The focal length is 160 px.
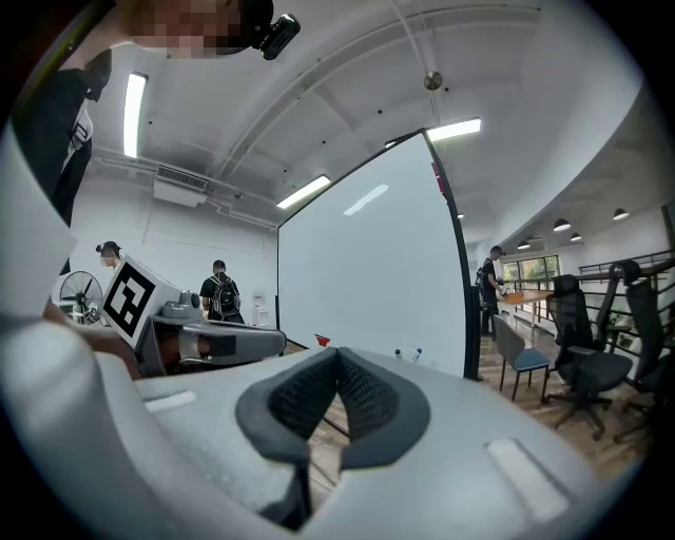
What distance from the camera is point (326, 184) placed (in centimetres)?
237.5

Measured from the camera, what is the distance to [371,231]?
23.44 inches

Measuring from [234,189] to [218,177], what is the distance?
1.381ft

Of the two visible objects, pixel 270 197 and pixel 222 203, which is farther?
pixel 270 197

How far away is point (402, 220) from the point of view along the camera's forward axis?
50.5 centimetres

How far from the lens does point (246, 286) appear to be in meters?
3.292

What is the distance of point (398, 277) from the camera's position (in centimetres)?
51.0

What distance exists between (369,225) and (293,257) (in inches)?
23.86

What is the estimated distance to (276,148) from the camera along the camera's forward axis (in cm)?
230.4

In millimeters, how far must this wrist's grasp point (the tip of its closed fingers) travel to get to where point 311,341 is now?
826

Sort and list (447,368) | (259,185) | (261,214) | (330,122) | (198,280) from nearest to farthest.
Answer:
(447,368) < (330,122) < (198,280) < (259,185) < (261,214)

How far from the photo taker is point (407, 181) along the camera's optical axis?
488 mm

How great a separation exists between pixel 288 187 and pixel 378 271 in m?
3.750

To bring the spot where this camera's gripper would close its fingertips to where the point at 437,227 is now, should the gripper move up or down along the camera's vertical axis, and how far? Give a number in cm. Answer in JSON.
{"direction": "up", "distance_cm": 18.0}

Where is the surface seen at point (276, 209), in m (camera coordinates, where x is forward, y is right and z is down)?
(3.793, -1.600, -1.554)

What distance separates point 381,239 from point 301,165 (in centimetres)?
316.7

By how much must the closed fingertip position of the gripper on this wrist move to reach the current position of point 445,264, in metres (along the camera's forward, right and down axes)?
(0.296, 0.310, -0.069)

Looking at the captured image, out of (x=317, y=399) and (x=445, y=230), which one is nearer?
(x=317, y=399)

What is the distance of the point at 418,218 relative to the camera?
18.32 inches

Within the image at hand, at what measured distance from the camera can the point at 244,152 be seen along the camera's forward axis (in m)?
2.034

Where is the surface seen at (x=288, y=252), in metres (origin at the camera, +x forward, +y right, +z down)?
(1.095, -0.359, -0.121)

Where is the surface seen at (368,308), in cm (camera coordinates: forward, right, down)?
(58.9, 11.2, 14.8)

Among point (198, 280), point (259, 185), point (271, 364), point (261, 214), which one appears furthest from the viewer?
point (261, 214)

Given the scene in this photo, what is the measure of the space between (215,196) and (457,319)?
3.623 metres

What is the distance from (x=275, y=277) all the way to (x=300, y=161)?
9.134ft

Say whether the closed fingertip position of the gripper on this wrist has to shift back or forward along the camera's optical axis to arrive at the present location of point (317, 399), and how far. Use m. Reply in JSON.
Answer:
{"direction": "back", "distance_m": 0.027}

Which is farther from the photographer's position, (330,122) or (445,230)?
(330,122)
